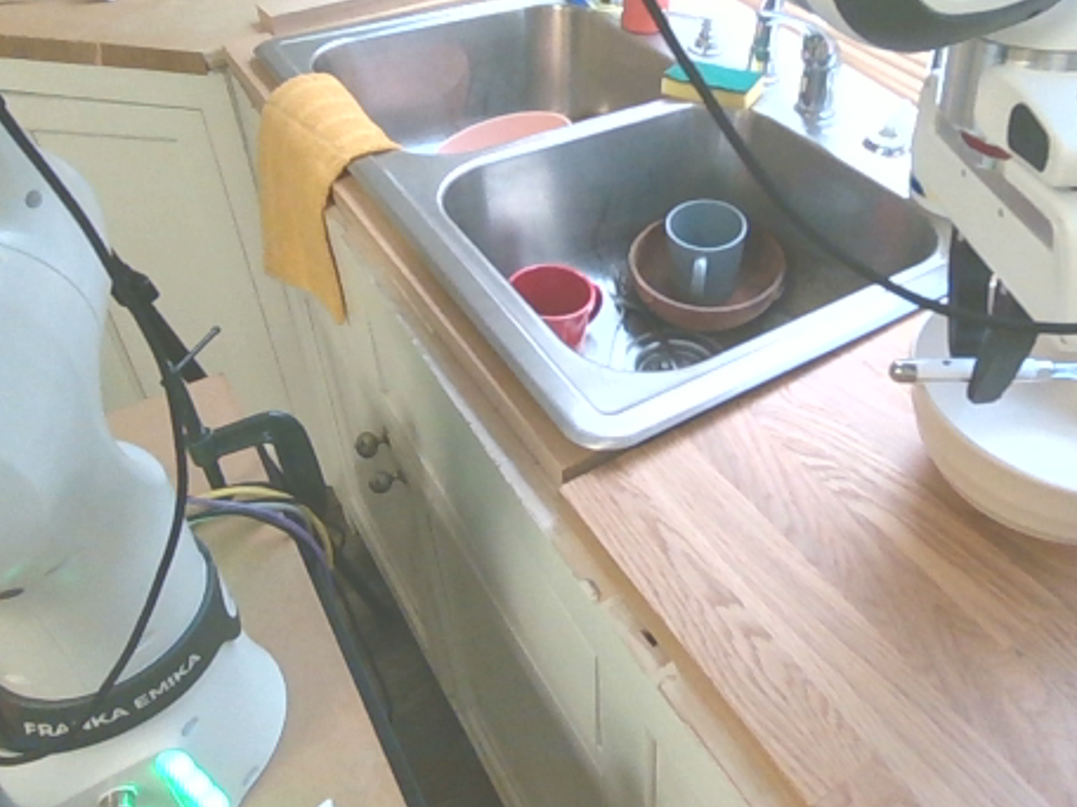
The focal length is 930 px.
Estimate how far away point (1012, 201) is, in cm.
45.4
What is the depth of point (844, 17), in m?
0.37
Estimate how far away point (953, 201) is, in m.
0.52
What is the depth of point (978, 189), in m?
0.49
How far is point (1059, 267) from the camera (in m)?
0.41
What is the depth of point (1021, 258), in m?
0.45
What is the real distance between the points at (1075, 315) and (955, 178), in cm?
13.1
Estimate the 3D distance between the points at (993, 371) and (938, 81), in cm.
16.5
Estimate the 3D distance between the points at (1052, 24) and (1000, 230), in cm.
11.0
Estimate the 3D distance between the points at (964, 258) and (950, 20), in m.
0.21
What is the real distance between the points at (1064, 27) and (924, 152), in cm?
16.2
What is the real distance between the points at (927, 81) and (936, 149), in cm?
4.1
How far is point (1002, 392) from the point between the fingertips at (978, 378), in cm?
3.0
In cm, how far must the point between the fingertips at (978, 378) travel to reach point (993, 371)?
4.6
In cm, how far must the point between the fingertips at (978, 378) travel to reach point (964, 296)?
5.2
